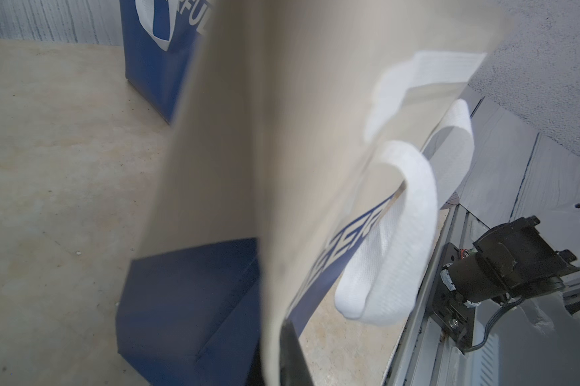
1. Measure the sideways offset of the white handle at 146,20 from the jaws.
Left by 15 centimeters
2. How much farther forward along the gripper's pointing direction is the white handle at 146,20 than the fingertips?
About 28 centimeters
